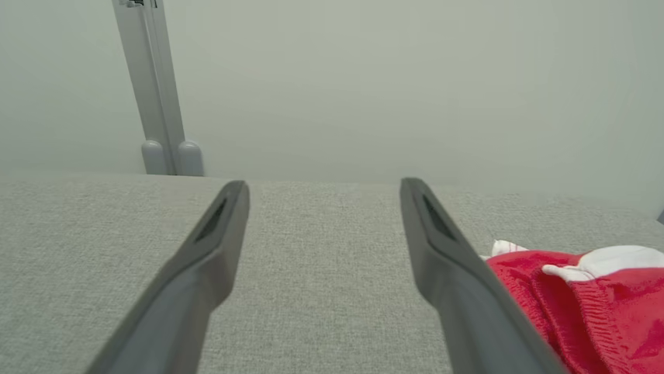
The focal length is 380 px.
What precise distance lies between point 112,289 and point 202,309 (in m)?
0.219

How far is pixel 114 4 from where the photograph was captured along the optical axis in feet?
1.728

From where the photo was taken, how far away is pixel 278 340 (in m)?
0.236

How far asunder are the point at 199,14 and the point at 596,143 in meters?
0.685

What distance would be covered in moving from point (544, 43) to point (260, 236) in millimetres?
521

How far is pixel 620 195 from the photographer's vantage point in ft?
2.409

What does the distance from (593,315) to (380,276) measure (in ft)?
0.415

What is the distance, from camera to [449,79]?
0.600 metres

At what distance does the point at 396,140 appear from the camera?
66.5cm

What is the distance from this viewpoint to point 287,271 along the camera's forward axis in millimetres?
280

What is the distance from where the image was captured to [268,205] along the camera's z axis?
345 millimetres

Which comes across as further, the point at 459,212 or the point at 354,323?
the point at 459,212

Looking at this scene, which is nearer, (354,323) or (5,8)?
(354,323)

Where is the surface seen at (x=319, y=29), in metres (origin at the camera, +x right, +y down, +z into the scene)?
(-0.017, -0.233, 0.553)

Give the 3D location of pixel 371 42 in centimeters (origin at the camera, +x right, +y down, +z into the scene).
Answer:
(6.1, -21.7, 56.4)

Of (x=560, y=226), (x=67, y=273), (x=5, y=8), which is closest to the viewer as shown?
(x=67, y=273)

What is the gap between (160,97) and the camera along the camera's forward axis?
2.018 ft

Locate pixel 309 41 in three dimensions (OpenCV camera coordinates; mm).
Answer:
(-32, -220, 563)

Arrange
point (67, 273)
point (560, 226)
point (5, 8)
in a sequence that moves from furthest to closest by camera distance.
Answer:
point (5, 8)
point (560, 226)
point (67, 273)

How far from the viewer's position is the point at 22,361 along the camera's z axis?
8.22 inches

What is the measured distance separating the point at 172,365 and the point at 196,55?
59.2 cm

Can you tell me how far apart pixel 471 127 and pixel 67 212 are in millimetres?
583

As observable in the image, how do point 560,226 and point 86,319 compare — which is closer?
point 86,319
